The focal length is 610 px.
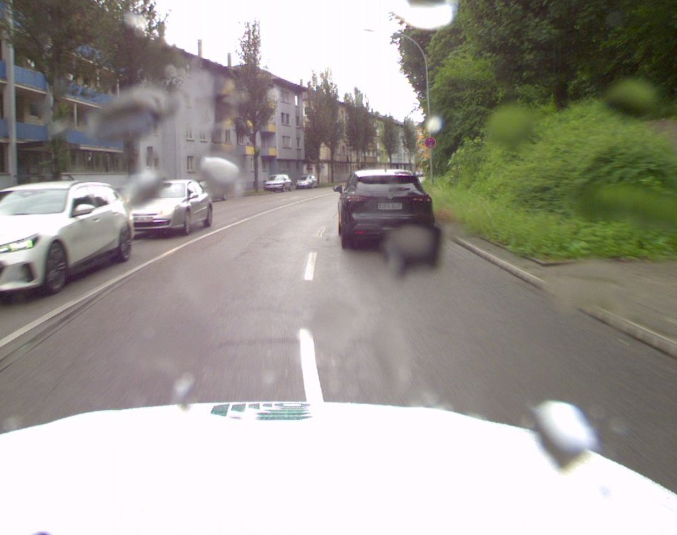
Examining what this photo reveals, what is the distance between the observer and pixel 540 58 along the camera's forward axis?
73.6ft

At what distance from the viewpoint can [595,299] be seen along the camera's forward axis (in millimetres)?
7406

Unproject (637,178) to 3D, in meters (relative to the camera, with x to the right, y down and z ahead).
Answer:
(4.83, -1.52, 10.82)

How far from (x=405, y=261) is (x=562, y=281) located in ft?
10.8

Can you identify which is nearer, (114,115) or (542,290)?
(542,290)

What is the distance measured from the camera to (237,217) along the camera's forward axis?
22185 millimetres

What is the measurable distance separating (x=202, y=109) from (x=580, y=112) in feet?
130

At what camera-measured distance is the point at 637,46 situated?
30.4 m

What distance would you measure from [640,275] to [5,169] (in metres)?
30.0

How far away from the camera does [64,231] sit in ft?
26.8

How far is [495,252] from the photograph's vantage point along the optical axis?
11439 millimetres

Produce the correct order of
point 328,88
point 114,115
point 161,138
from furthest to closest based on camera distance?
point 328,88
point 161,138
point 114,115

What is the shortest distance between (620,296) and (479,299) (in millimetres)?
1510

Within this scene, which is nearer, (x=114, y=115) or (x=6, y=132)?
(x=6, y=132)

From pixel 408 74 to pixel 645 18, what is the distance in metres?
38.6

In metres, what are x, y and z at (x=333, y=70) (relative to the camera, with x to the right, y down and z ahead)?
(-0.99, -25.04, 76.33)

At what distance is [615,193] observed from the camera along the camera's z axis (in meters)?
11.0

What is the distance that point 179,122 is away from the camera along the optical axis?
47997 millimetres

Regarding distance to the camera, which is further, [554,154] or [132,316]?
[554,154]

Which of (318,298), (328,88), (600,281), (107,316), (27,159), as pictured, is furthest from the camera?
(328,88)

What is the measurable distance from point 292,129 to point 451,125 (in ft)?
129

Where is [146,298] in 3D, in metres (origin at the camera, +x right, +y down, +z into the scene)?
(-2.45, 0.38, 7.54)

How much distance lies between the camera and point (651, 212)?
1055 centimetres
